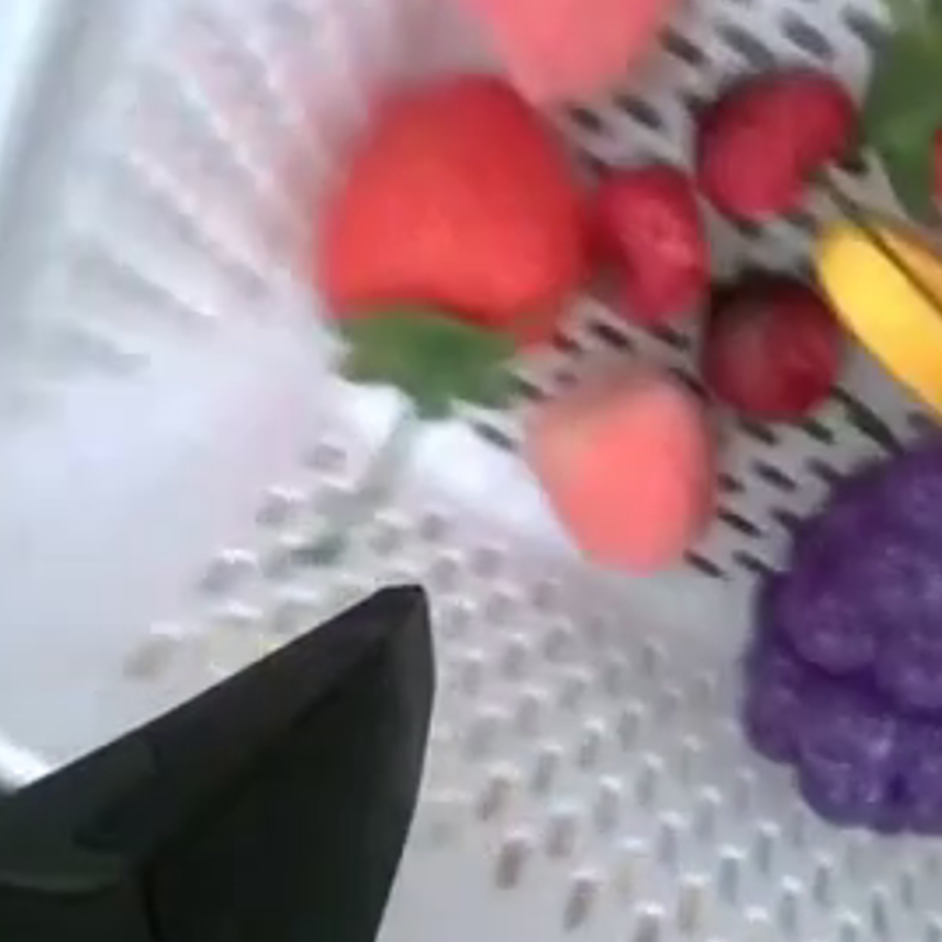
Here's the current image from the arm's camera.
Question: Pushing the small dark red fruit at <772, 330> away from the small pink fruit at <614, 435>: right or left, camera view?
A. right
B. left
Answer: A. right

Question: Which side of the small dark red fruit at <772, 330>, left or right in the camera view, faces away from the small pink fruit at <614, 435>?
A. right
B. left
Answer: A. right

